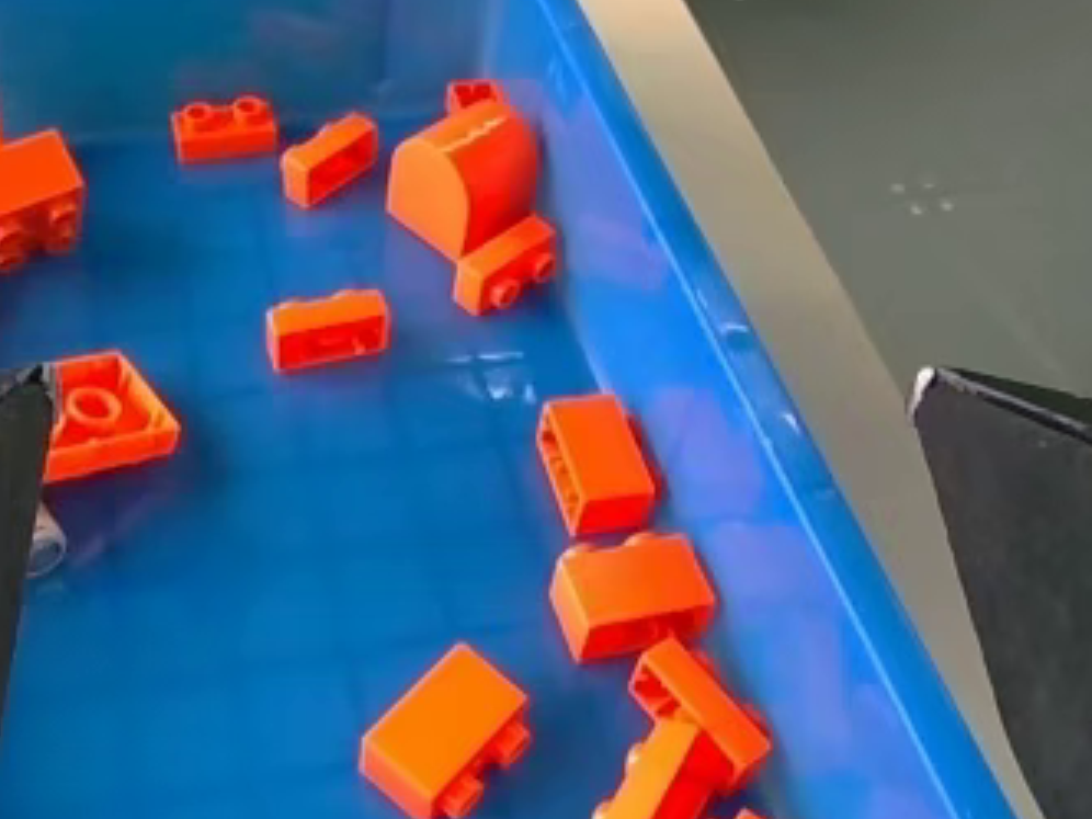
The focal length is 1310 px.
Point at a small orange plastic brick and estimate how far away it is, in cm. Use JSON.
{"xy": [455, 728], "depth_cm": 25.2}
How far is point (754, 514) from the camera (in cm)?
25.8
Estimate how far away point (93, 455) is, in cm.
29.5
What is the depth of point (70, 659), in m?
0.276
